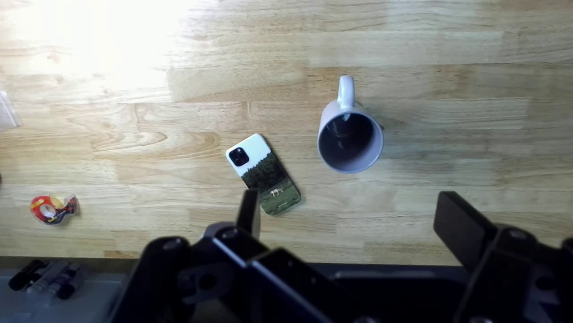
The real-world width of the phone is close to 0.077 m.
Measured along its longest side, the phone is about 0.148 m.
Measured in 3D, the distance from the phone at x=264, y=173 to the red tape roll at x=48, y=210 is 0.433 m.
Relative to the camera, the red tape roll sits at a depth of 0.637 m.
